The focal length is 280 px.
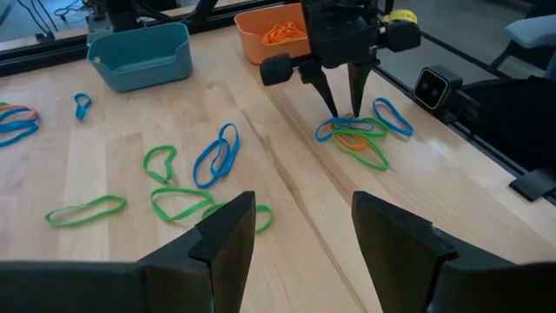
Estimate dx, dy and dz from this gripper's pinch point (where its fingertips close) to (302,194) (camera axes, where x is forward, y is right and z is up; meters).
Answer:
(0.194, 0.014, -0.019)

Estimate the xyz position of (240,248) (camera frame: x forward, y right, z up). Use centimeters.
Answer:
(8.0, -1.1, -2.5)

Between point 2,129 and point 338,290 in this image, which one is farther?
point 2,129

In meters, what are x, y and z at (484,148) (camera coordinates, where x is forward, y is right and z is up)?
(0.337, 0.247, 0.013)

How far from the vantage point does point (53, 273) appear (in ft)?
0.112

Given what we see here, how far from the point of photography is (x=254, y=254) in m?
0.260

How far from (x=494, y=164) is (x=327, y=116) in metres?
0.204

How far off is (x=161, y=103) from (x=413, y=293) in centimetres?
43.9

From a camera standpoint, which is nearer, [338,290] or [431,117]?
[338,290]

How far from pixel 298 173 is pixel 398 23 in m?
0.202

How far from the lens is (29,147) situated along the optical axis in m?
0.376

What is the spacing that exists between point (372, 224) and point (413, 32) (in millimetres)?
300

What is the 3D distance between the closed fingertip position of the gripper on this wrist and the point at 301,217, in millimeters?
179

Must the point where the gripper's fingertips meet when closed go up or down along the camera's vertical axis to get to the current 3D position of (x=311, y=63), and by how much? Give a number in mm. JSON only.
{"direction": "up", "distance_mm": 134}

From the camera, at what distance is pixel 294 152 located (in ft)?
1.138

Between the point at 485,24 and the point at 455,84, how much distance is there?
281.9 centimetres

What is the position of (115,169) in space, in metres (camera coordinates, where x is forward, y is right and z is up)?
(0.343, -0.202, -0.012)

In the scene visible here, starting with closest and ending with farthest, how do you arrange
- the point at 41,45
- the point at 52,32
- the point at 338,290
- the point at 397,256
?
the point at 397,256
the point at 338,290
the point at 41,45
the point at 52,32

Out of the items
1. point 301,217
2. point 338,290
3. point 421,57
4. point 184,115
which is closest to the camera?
point 338,290

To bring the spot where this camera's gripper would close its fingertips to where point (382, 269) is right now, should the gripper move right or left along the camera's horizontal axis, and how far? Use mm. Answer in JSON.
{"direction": "right", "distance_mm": 21}

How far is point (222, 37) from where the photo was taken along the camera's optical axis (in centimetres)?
58.0

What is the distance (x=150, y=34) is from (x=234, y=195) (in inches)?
14.14

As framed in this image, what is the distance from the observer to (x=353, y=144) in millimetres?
351

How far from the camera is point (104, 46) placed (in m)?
0.470

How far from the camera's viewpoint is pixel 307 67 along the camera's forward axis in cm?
34.0

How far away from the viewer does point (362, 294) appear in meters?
0.231

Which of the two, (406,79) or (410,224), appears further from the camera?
(406,79)
